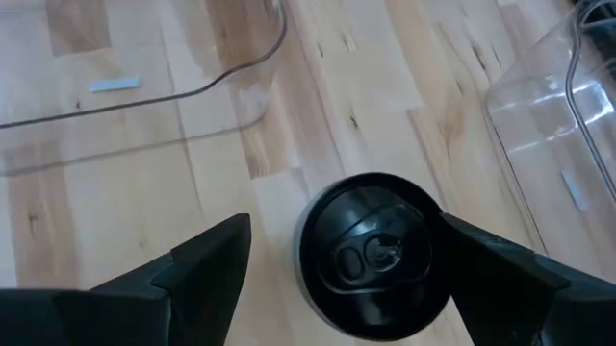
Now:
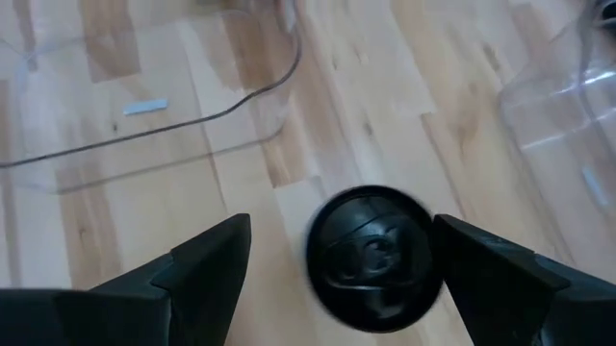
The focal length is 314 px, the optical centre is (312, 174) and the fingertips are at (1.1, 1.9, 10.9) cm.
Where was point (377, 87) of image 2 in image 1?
[365, 79]
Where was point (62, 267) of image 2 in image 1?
[7, 258]
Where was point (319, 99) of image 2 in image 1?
[303, 86]
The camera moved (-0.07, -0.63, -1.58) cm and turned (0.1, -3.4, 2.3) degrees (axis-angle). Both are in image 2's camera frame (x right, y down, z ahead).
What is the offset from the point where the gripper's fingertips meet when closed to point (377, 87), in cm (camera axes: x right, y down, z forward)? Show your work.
In image 1: (365, 79)
Lens distortion: small
Corrected for the turn = (365, 79) rotated by (-0.1, 3.4, -2.3) degrees = (380, 76)
Shift in y = 76 - 87 = -11 px
Pixels from centre = 76 - 174 = -98 px
Depth = (focal length * move down - pixels from centre * move ahead) / shift = (314 * (-0.63) - (-98) * (-1.58)) / (-11) = (-197.82 - 154.84) / (-11) = -352.66 / (-11) = 32.1 cm
Right of the camera = (x - centre x) * depth / focal length = (377 - 312) * 32.1 / 314 = 6.6 cm
Down from the camera = (y - centre y) * depth / focal length = (87 - 174) * 32.1 / 314 = -8.9 cm
Offset = (right, down, depth) - fingertips = (6.6, -8.9, 32.1) - (1.1, 1.9, 10.9) = (5.5, -10.8, 21.2) cm
Would the fingertips close on that exact spot? no
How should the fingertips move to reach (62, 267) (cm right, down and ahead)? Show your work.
In image 1: (7, 258)
Lens distortion: small
Corrected for the turn = (7, 258) rotated by (-0.1, 3.4, -2.3) degrees = (44, 265)
Shift in x = 44 - 62 = -18 px
Pixels from centre = 44 - 312 = -268 px
Depth = (focal length * move right - pixels from centre * move ahead) / shift = (314 * (-0.07) - (-268) * (-1.58)) / (-18) = (-21.98 - 423.44) / (-18) = -445.42 / (-18) = 24.7 cm
Right of the camera ~ -20.0 cm
Down from the camera ~ 7.4 cm
Offset = (right, down, depth) - fingertips = (-20.0, 7.4, 24.7) - (1.1, 1.9, 10.9) = (-21.1, 5.5, 13.8) cm
Would the fingertips close on that exact spot? no
